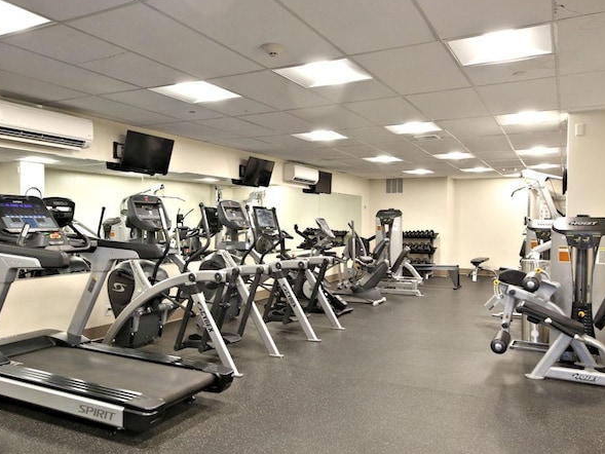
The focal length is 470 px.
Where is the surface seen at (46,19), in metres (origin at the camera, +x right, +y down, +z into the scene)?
(-1.47, -1.19, 2.70)

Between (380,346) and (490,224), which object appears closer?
(380,346)

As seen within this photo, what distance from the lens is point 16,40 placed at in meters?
2.99

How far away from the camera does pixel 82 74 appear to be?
12.1 ft

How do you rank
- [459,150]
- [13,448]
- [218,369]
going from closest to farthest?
1. [13,448]
2. [218,369]
3. [459,150]

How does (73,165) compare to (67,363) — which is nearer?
(67,363)

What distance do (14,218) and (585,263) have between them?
4.77 meters

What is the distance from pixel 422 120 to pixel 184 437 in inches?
159

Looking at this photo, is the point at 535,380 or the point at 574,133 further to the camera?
the point at 574,133

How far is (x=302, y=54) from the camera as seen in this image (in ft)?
10.7

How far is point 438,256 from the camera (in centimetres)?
1161

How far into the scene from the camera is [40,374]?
3.16 metres

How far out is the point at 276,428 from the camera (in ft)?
9.54

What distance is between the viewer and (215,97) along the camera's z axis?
175 inches

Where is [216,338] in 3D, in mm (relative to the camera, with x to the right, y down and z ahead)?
(-719, 929, 3879)

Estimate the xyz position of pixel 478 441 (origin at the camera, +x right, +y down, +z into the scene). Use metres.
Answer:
(1.05, 1.28, 2.76)

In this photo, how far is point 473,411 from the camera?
321 centimetres

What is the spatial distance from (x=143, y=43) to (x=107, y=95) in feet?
4.63

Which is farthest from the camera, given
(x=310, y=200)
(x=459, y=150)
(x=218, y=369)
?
(x=310, y=200)

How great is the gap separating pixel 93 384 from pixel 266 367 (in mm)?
1568

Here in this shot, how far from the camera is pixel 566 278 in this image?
4.23 m

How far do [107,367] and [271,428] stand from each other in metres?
1.37

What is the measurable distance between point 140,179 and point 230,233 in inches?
53.9
